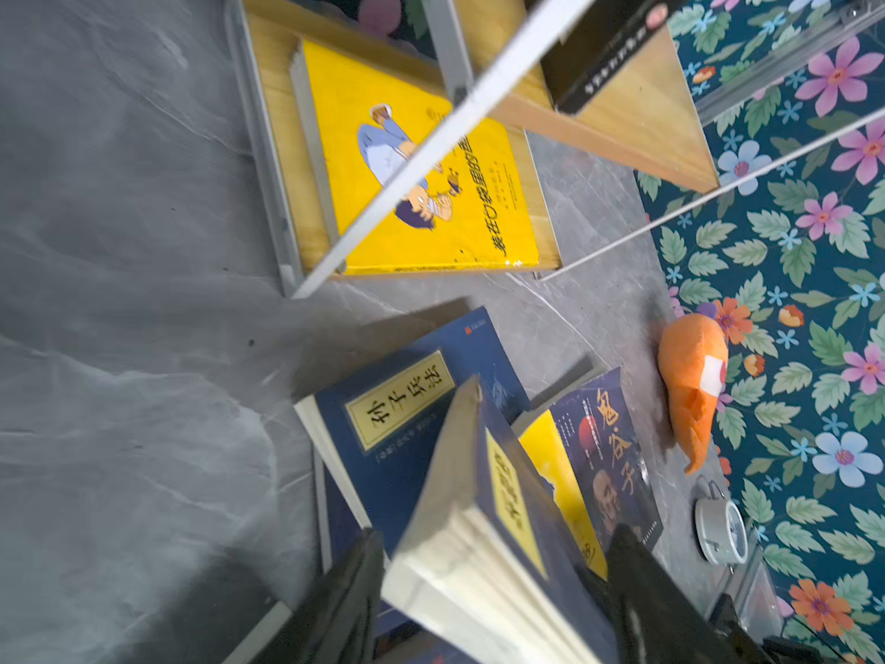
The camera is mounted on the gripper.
Report the distance the book at pixel 458,225 lies ahead of the fingertips along the gripper's heading. [cm]
roughly 26.7 cm
Determine the lateral and vertical displacement of the end effector required to align it with the book at pixel 458,225 in the gripper's frame. [cm]
left: 3.1 cm; up: 1.3 cm
